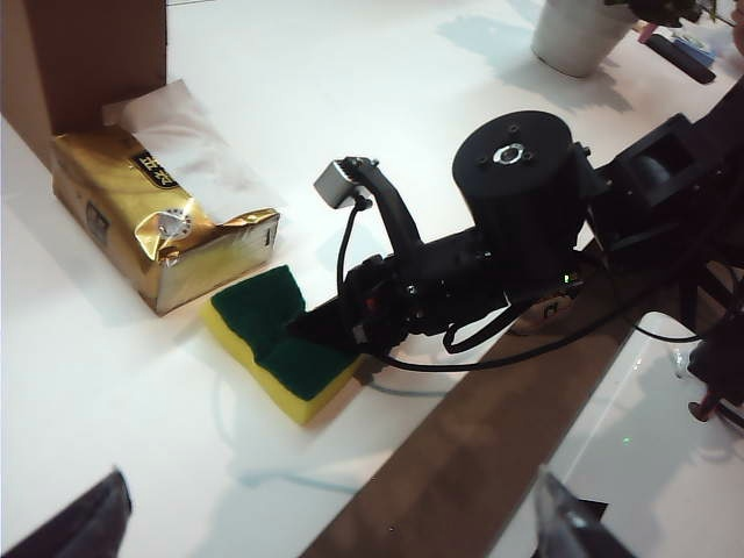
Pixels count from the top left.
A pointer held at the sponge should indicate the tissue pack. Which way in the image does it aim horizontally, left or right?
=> Left
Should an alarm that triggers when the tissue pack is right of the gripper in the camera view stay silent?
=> Yes
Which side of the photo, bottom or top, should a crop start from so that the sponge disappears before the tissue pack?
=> Bottom
